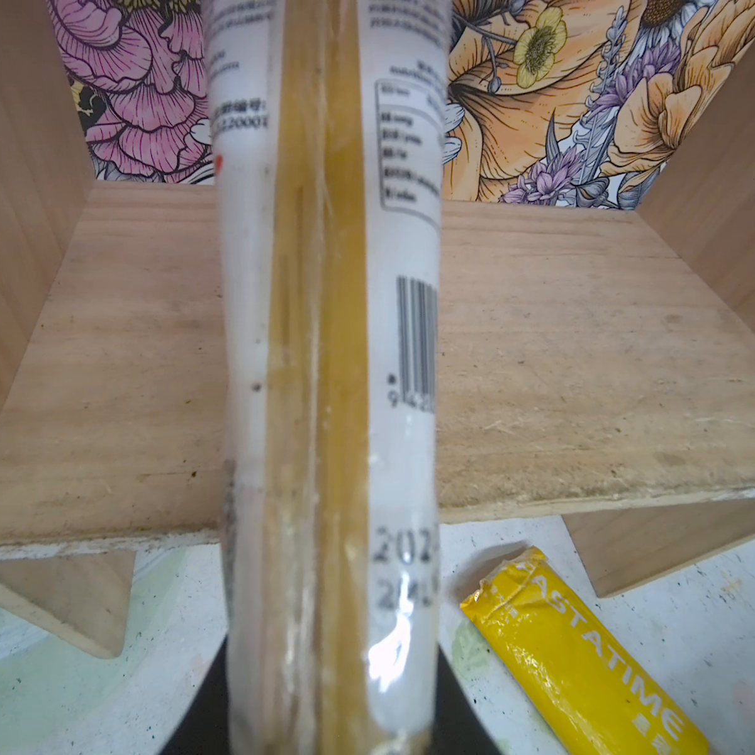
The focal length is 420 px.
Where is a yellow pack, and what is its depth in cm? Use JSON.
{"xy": [606, 709], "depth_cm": 28.0}
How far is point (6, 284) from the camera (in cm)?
15.9
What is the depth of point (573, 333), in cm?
22.1
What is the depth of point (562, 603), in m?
0.32
